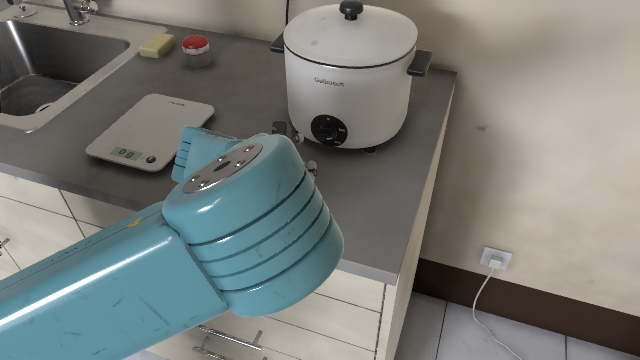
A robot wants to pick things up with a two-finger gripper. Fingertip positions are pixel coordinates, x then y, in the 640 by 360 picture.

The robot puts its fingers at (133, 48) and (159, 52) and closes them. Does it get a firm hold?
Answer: No

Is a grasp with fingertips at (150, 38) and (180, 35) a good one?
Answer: No

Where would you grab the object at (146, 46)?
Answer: [[136, 53], [165, 56]]

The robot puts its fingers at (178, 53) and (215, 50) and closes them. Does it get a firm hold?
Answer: Yes

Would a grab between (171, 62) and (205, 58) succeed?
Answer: No

